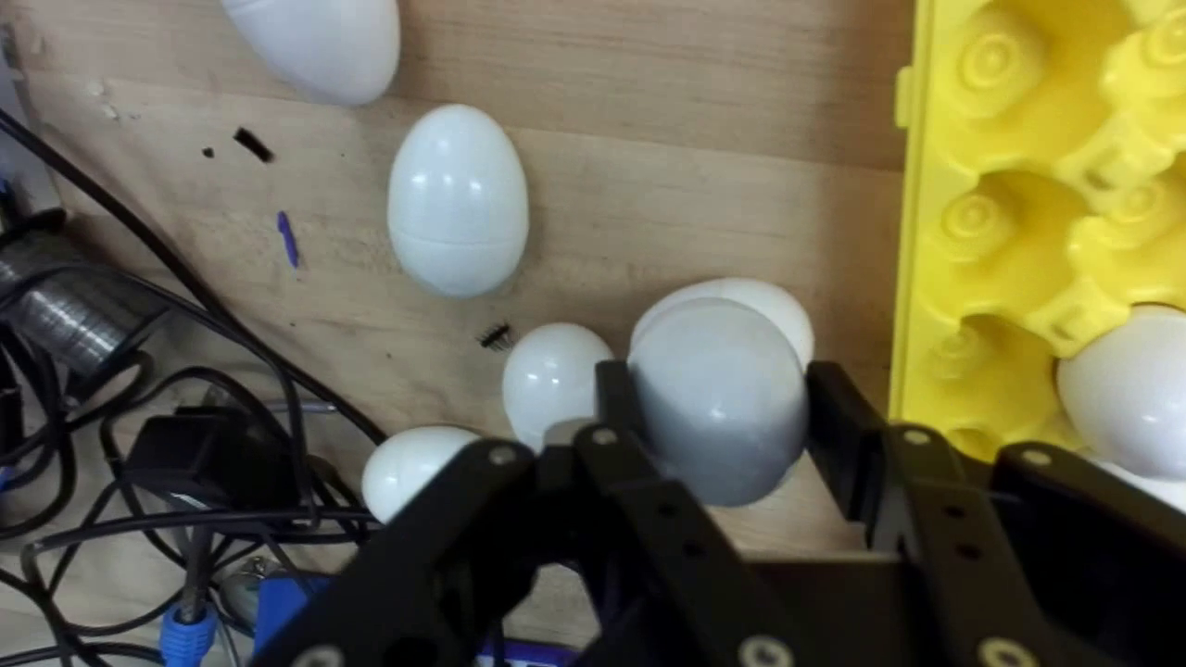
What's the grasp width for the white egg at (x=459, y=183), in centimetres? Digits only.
4.3
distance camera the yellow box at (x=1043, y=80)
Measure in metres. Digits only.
0.180
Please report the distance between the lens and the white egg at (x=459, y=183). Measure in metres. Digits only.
0.205
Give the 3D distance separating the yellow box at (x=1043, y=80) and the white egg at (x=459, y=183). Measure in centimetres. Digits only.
16.3
